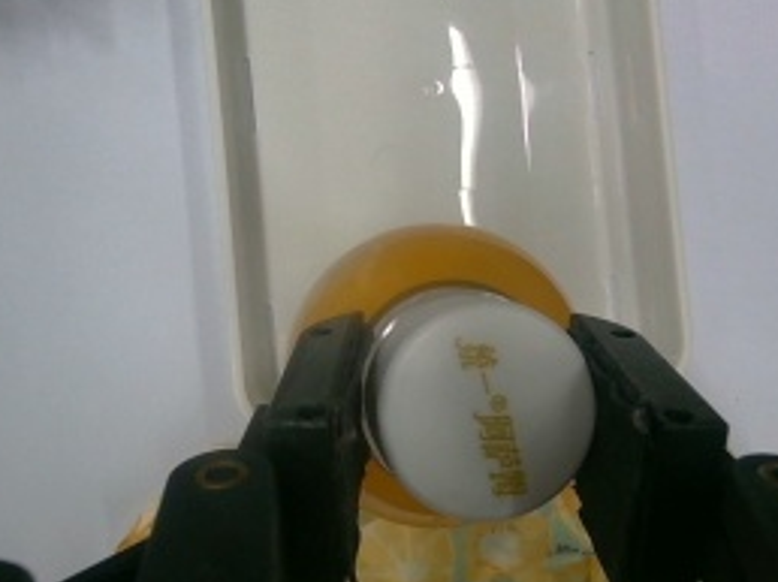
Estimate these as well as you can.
Input: Give your best guess for how wide the white cap at (477,384) is. Measure in cm.
Output: 3.1 cm.
Input: From the camera, how far is the white cap at (477,384) in cm?
Output: 8.8 cm.
